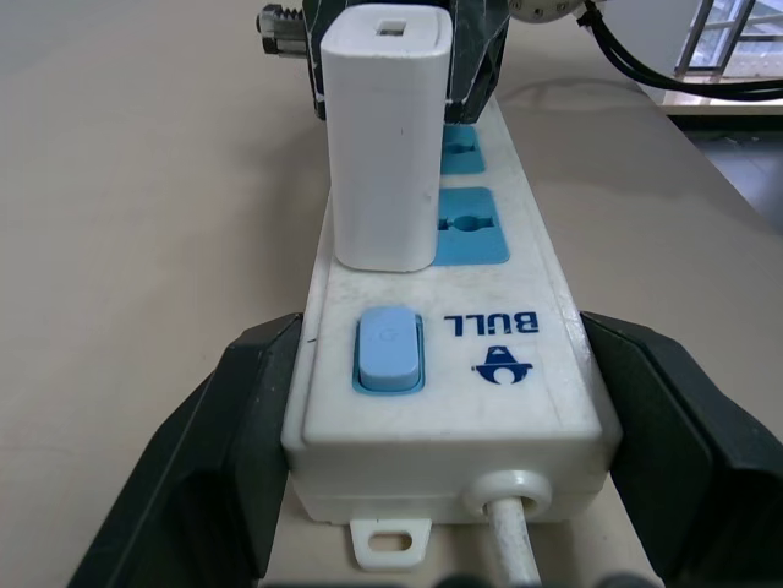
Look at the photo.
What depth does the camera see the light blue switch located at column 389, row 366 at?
8.5 cm
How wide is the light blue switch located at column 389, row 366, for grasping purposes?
1.1 cm
